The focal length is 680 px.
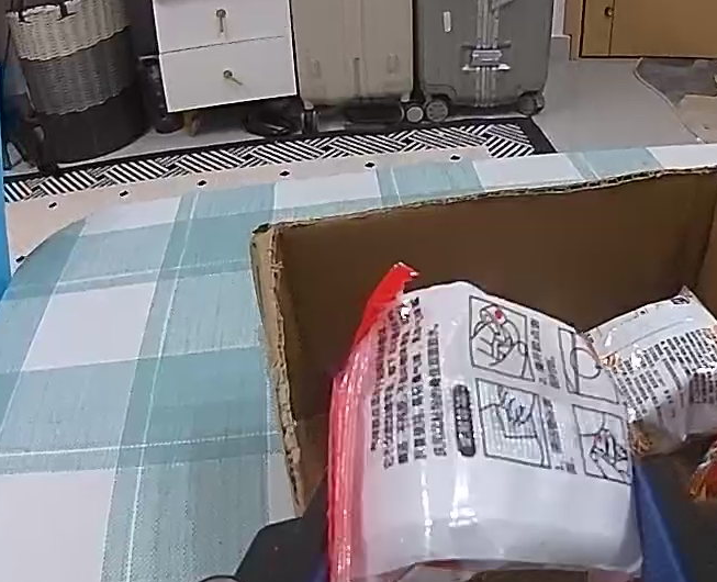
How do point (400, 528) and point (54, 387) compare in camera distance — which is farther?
point (54, 387)

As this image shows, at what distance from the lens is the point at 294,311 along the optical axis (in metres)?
0.334

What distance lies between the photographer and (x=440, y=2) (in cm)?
195.6

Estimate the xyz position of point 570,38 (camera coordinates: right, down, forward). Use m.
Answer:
(0.835, -1.044, 2.544)

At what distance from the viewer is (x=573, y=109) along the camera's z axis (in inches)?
84.70

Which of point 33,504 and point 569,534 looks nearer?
point 569,534

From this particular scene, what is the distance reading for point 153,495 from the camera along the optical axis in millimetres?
359

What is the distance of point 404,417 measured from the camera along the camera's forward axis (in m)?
0.113

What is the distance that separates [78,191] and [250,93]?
25.23 inches

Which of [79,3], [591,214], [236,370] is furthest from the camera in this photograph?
[79,3]

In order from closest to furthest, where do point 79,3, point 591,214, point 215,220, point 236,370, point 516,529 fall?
point 516,529 → point 591,214 → point 236,370 → point 215,220 → point 79,3

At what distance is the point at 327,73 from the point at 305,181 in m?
1.558

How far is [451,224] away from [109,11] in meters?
2.163

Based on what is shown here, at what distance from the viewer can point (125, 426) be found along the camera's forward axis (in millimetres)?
405

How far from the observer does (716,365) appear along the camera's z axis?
0.288 m

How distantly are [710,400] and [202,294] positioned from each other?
366 millimetres

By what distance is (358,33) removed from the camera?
2.015 m

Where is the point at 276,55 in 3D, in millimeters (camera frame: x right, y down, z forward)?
(-284, -743, 2067)

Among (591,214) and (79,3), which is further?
(79,3)

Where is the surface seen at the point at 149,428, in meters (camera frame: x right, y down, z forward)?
(-0.132, 0.083, 0.402)

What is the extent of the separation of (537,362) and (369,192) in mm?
507

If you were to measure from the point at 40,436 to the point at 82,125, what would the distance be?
2.022 metres

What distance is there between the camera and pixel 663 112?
6.826ft
